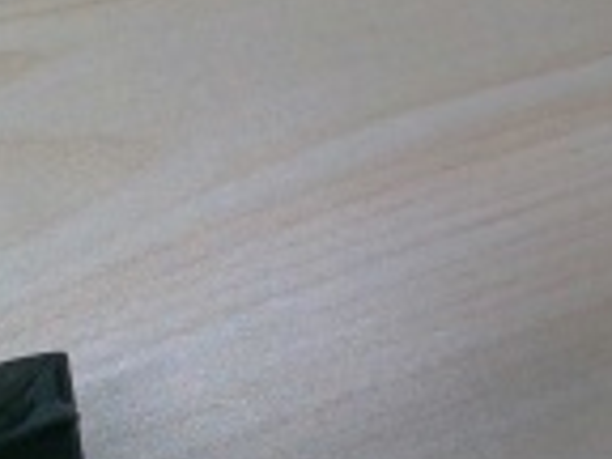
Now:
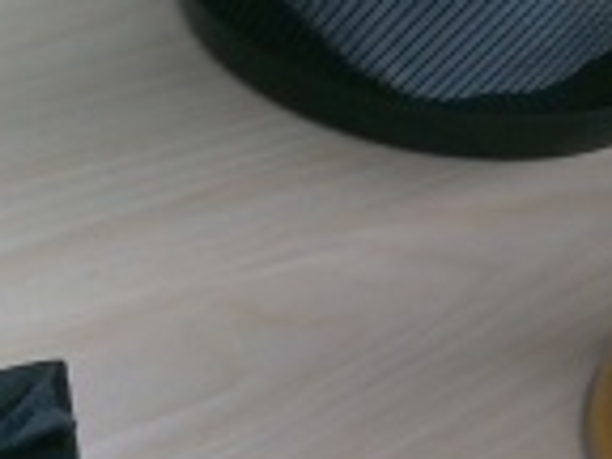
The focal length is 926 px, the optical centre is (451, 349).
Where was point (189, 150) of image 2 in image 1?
out of view
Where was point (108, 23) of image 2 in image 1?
out of view
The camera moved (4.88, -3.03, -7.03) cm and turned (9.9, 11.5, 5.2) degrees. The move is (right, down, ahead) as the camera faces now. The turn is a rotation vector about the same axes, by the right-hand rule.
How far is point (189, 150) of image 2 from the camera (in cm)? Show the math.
In image 1: out of view, so can't triangulate
Estimated depth ≈ 25.0 cm
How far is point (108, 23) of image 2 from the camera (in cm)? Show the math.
In image 1: out of view, so can't triangulate
Estimated depth ≈ 27.9 cm
